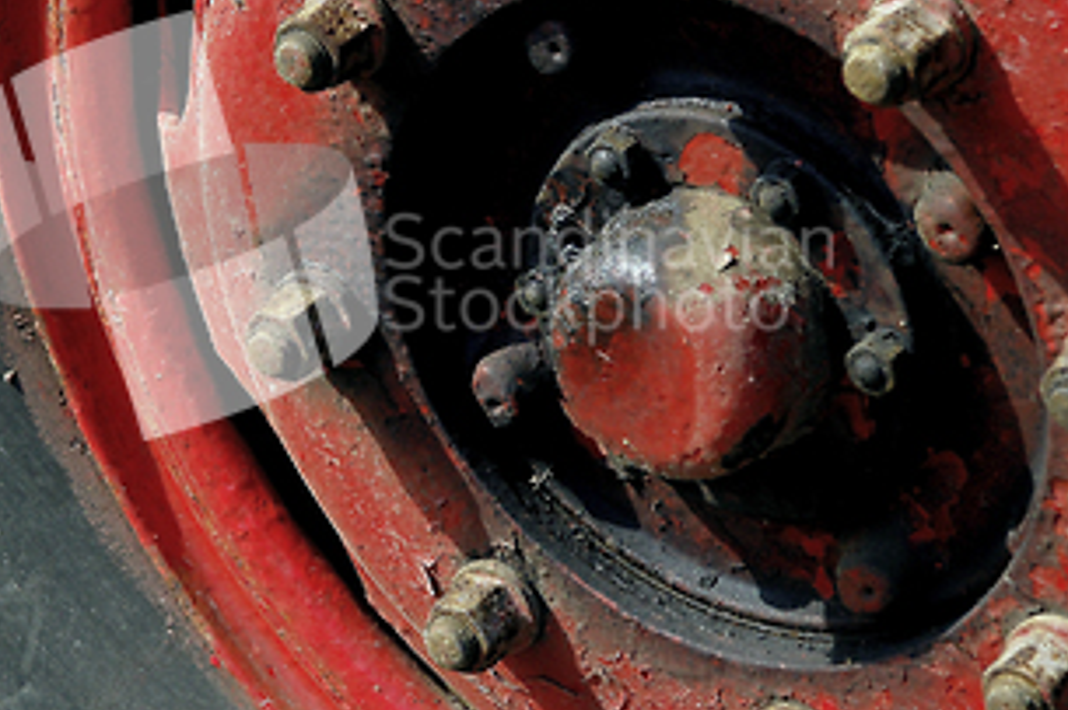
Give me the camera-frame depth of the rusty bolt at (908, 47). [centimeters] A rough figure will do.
around 79 cm
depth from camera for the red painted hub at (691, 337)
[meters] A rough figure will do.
around 0.87 m
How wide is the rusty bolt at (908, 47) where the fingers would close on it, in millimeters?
around 33 mm
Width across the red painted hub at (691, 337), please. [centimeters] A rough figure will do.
around 9 cm
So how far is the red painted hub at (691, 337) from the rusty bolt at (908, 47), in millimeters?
around 131 mm
